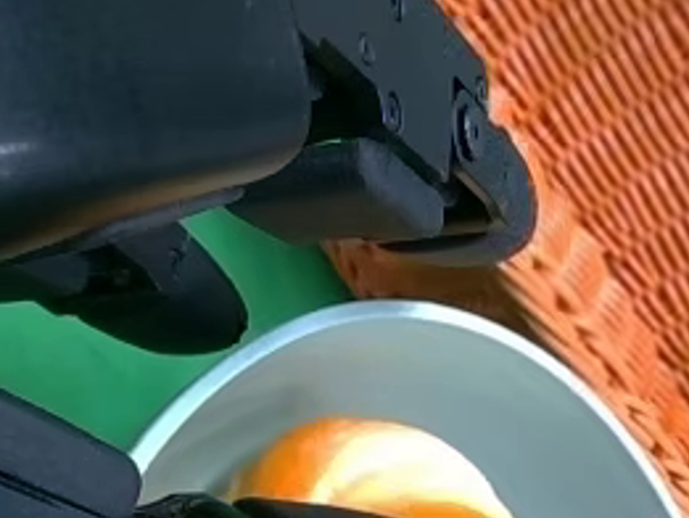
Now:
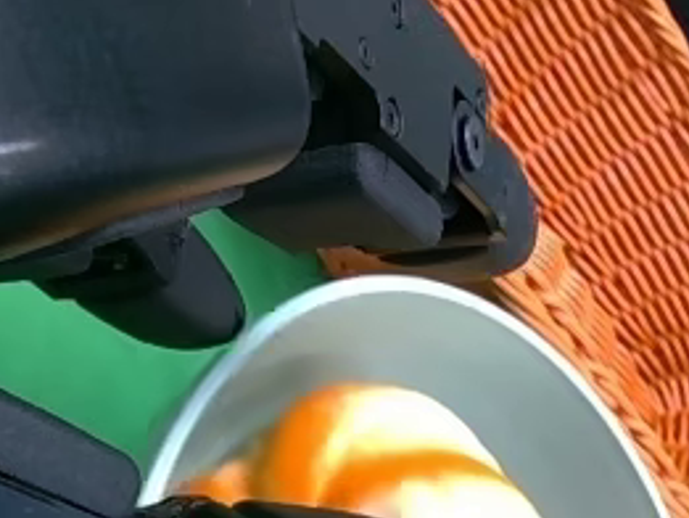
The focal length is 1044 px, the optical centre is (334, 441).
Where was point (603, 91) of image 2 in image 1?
[654, 84]
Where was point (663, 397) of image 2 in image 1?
out of view
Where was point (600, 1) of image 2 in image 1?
out of view
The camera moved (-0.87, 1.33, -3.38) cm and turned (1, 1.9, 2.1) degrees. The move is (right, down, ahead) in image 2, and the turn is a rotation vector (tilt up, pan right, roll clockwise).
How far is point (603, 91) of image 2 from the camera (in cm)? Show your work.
Same point in image 1: (654, 84)
Lens distortion: small
With the camera's turn undone = (654, 84) rotated by (-1, -1.9, -2.1) degrees = (602, 97)
Disparity in y = 97 - 91 = 6 px, too small to triangulate
Depth ~ 42.5 cm
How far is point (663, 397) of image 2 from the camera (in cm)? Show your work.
Same point in image 1: out of view, so can't triangulate
Depth ~ 48.1 cm
